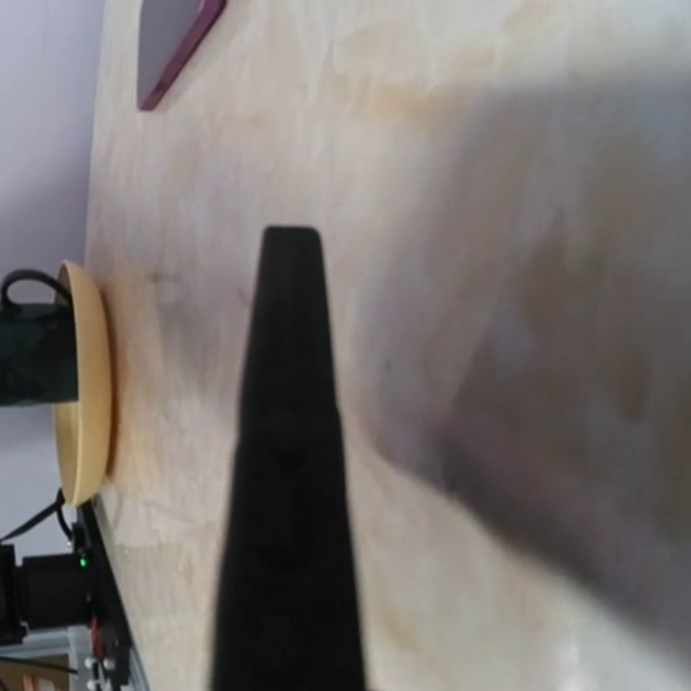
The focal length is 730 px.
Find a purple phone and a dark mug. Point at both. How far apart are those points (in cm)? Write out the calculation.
Purple phone: pixel (172, 25), depth ≈ 33.8 cm
Dark mug: pixel (32, 370), depth ≈ 56.7 cm
Gap in the image plane ≈ 22.8 cm
Depth gap = 56.7 − 33.8 = 22.9 cm
Straight-line distance = √(gap in the image plane² + depth gap²) = √(22.8² + 22.9²) = 32.3 cm
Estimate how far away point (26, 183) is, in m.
0.655
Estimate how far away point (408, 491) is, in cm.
17.6
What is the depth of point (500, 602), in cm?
14.3
